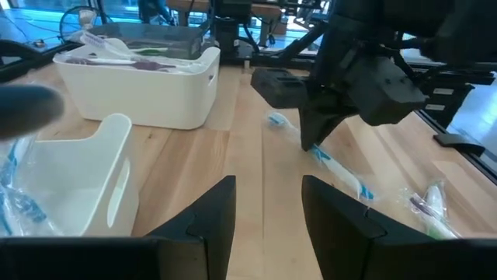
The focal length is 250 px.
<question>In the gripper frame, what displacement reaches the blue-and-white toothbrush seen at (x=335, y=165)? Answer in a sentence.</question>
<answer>Using the gripper's own axes, the move from the fingertips to the blue-and-white toothbrush seen at (x=335, y=165) is 9.2 centimetres right, 7.4 centimetres down and 18.0 centimetres forward.</answer>
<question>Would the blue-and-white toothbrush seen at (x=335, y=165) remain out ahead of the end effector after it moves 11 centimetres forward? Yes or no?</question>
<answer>yes</answer>
